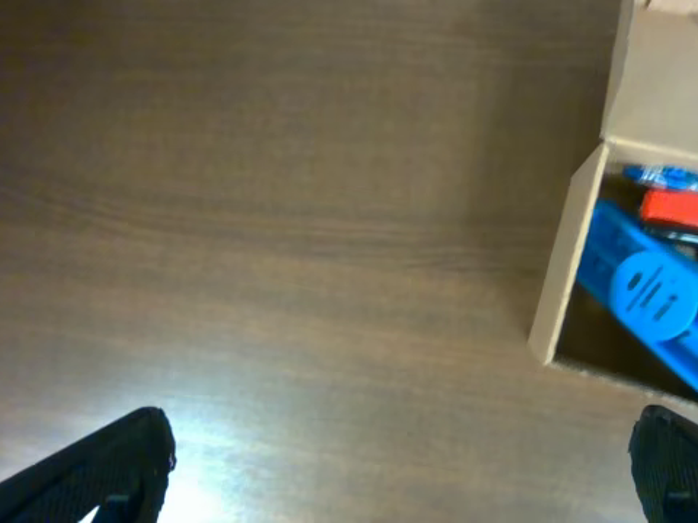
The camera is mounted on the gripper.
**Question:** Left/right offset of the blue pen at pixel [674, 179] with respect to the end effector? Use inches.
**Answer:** 6.3 right

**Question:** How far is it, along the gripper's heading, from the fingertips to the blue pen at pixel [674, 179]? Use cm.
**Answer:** 20.8

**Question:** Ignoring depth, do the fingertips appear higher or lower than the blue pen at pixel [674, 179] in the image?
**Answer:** lower

